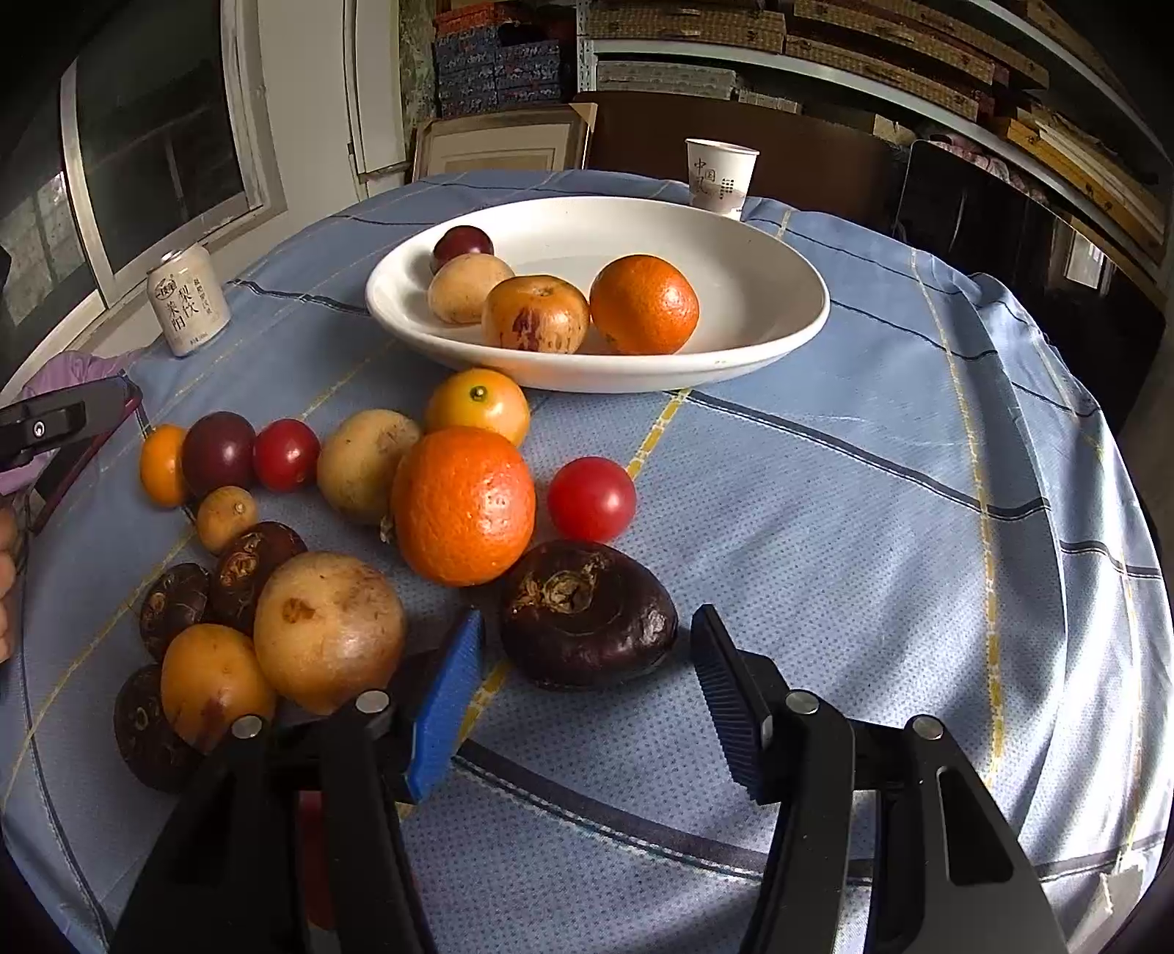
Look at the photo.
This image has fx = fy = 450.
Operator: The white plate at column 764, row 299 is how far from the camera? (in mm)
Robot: Depth: 236 millimetres.
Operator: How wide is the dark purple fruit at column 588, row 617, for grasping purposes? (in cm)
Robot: I'd put it at 4.6 centimetres.
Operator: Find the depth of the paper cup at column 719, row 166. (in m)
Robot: 0.327 metres, roughly.
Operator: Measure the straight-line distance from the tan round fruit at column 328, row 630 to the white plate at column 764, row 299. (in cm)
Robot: Just about 26.6 centimetres.
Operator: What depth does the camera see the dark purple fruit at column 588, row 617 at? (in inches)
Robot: Close to 4.3 inches.
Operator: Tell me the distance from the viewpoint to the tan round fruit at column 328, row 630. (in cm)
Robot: Depth: 9.2 centimetres.
